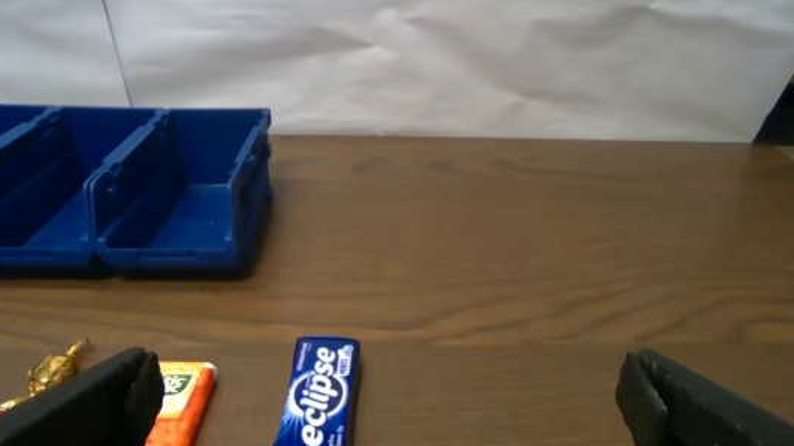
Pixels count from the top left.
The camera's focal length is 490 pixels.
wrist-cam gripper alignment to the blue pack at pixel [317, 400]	4.4 cm left and 14.4 cm down
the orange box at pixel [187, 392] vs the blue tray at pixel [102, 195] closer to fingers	the orange box
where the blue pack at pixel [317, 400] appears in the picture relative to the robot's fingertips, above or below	below
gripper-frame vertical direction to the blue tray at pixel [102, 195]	down
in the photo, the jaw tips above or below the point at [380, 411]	above
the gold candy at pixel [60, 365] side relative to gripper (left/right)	left
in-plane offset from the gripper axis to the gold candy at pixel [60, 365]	20.1 cm left and 14.9 cm down
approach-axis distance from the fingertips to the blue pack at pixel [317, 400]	10.5 cm
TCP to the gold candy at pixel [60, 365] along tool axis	12.9 cm
